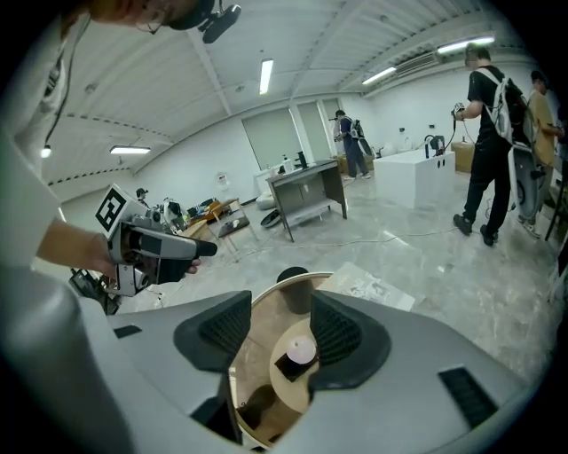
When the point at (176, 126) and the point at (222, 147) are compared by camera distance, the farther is the point at (222, 147).
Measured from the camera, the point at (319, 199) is 195 centimeters away.
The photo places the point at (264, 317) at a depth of 53 centimeters.
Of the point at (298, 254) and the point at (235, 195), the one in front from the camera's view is the point at (298, 254).
